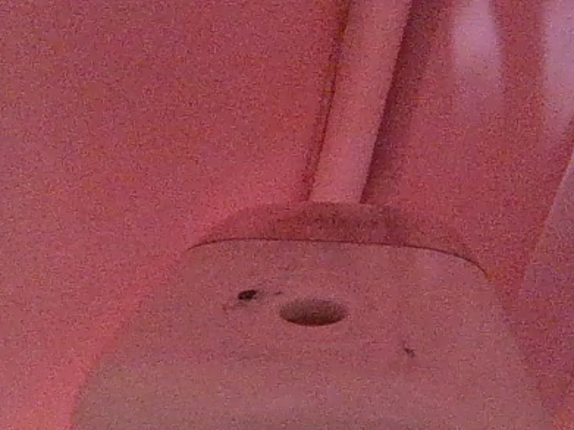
### Please report the distance between the lens and the point at column 173, row 295. (in inches) Digits only.
3.0

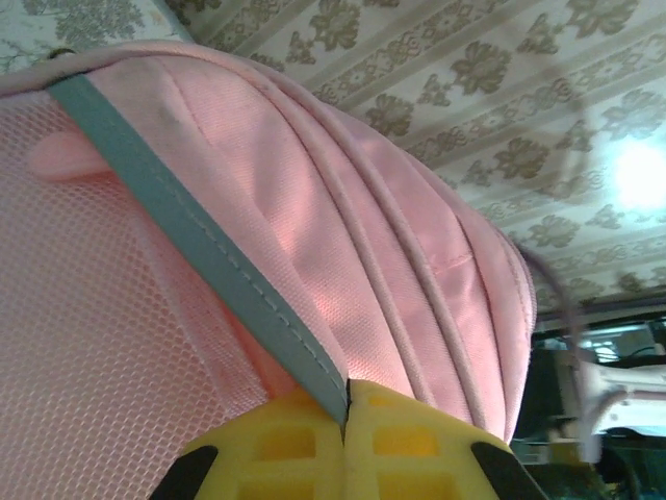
### Please report the distance between the lens and the point at column 46, row 382. (in inches) Digits only.
3.5

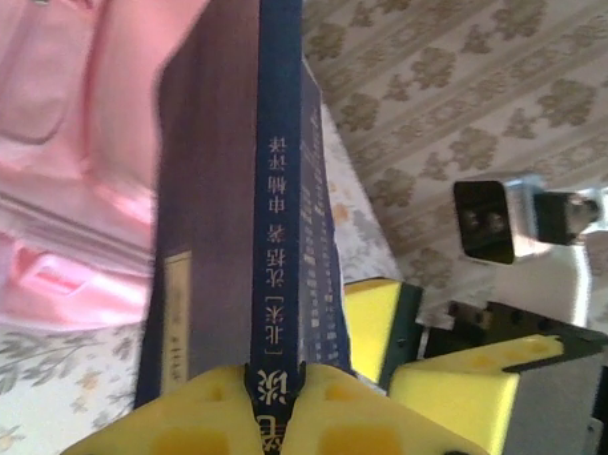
### Please report the distance between the lens and the point at column 23, row 274. (in inches) Digits only.
10.4

